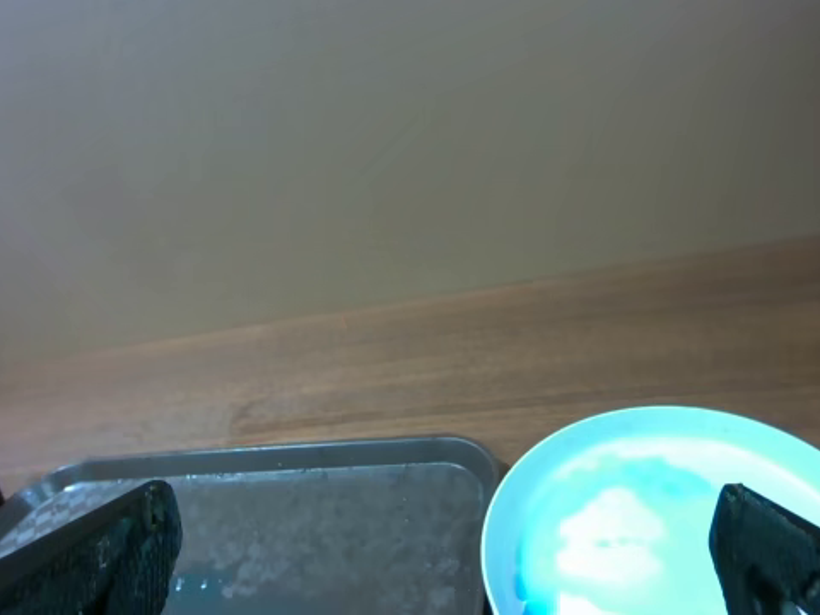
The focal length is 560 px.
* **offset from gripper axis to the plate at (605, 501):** 8.8 cm right / 15.6 cm down
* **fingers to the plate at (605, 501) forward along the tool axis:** 16.4 cm
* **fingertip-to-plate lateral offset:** 8.8 cm right
